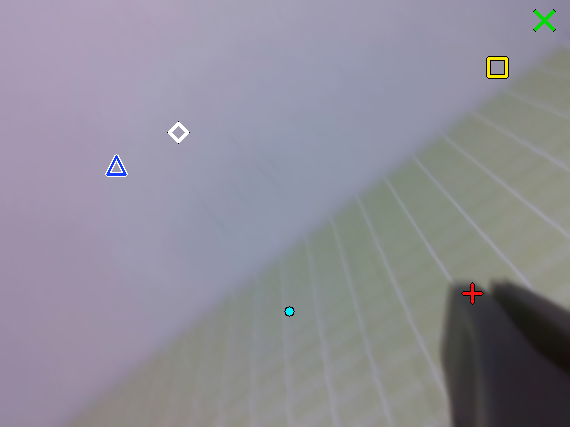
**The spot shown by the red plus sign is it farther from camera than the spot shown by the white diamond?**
No

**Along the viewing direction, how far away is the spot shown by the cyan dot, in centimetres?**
69 cm or so.

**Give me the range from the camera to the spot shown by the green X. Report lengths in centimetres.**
73 cm or so.

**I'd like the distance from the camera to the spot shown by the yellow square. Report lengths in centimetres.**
Close to 76 cm.

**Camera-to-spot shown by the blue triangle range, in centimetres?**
The spot shown by the blue triangle sits about 74 cm away.

